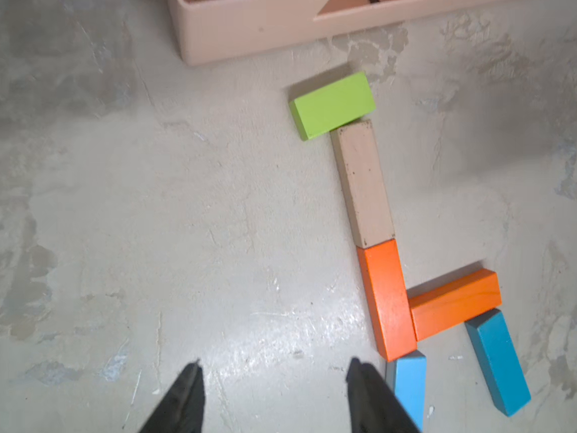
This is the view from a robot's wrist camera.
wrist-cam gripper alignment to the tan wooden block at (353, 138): right: 5.2 centimeters, up: 0.6 centimeters
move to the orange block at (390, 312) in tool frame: right: 8.4 centimeters, down: 11.5 centimeters, forward: 13.8 centimeters
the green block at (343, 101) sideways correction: right: 4.3 centimeters
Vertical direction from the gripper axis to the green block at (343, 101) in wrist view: up
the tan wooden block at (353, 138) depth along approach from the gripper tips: 18.3 centimeters
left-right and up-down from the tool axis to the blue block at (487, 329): right: 17.8 centimeters, down: 14.7 centimeters
